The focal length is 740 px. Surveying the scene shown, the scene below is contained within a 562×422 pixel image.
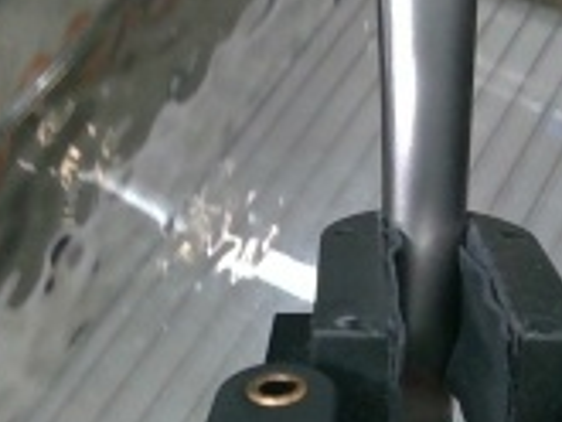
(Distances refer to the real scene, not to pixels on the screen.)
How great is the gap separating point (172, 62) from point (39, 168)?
0.043m

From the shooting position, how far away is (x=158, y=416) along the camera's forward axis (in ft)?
0.629

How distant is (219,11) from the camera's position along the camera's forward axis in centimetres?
19.6

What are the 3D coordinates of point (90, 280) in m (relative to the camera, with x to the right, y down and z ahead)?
(-0.049, 0.018, 0.197)

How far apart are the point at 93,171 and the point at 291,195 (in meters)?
0.058

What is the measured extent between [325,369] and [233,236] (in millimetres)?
141

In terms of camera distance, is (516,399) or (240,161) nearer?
(516,399)

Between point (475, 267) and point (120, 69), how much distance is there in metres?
0.114

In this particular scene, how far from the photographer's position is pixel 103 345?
0.203 meters

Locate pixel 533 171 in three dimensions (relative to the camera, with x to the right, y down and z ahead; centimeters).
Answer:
(7.3, -1.1, 20.9)

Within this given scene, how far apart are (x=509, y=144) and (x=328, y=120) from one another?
0.178 ft

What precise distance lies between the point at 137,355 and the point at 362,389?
13.7cm

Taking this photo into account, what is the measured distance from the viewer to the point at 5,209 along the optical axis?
0.167 metres

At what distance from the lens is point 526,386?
71mm

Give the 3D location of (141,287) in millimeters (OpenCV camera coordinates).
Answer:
(-38, 21, 209)

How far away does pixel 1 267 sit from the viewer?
17.2 cm

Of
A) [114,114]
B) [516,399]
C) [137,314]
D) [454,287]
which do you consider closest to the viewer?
[516,399]

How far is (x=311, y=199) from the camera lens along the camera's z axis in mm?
214

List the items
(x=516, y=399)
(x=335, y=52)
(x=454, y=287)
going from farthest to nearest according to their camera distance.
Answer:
(x=335, y=52), (x=454, y=287), (x=516, y=399)

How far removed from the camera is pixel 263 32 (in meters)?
0.219

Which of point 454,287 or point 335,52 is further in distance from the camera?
point 335,52

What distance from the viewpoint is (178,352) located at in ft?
0.652

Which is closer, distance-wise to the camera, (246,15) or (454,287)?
(454,287)
